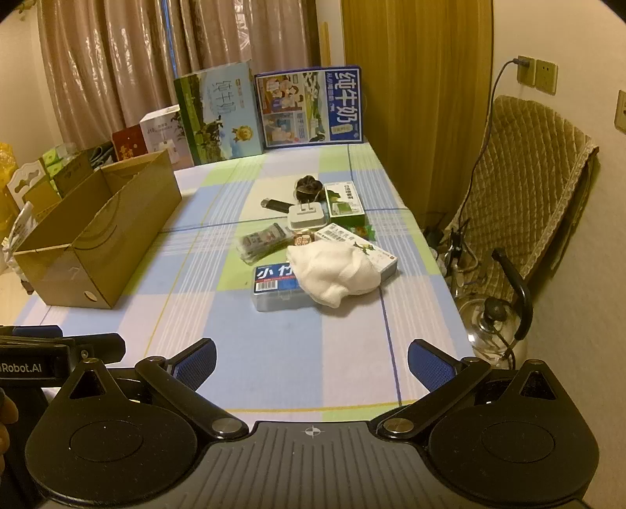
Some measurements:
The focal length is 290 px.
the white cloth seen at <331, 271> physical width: 8.4 cm.
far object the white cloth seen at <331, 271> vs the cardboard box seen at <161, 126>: The cardboard box.
